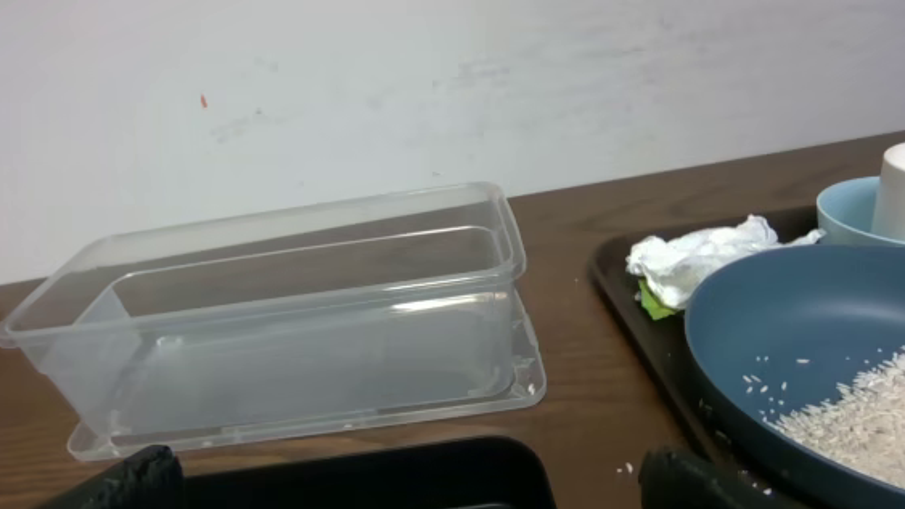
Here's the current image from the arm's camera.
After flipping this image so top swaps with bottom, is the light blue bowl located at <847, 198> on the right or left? Right
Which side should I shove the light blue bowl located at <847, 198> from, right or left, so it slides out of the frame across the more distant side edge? Right
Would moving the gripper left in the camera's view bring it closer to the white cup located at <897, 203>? No
